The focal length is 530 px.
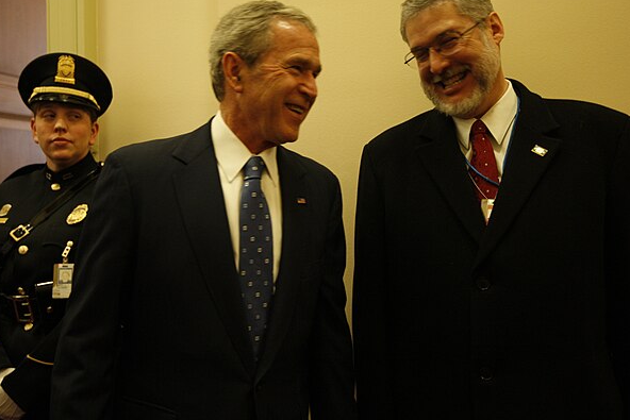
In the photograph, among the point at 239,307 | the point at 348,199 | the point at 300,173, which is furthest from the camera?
the point at 348,199

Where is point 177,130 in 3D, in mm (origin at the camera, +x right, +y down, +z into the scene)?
(-557, -322, 2127)

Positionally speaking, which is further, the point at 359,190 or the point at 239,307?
the point at 359,190

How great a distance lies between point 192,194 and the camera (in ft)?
4.25

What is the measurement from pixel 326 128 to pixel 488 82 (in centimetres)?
70

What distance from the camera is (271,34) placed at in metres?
1.34

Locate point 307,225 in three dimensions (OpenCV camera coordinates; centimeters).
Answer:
(-2, 4, 139)

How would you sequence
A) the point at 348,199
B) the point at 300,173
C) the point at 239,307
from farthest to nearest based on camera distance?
the point at 348,199 → the point at 300,173 → the point at 239,307

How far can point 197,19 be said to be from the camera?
2.10 m

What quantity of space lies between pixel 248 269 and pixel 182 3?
52.6 inches

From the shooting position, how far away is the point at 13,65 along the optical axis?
9.74 ft

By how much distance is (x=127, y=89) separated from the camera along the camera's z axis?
221 cm

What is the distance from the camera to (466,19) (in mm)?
1403

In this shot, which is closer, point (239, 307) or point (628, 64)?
point (239, 307)

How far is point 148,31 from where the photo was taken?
217cm

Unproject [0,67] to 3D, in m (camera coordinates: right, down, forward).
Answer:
(-1.76, -0.80, 2.93)

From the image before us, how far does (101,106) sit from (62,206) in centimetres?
41

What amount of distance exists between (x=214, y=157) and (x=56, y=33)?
1307 mm

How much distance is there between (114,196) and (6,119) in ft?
7.27

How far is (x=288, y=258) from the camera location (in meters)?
1.33

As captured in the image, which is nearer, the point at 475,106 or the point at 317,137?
the point at 475,106

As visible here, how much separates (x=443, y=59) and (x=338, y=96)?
1.93 feet

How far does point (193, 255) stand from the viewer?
1.26 meters
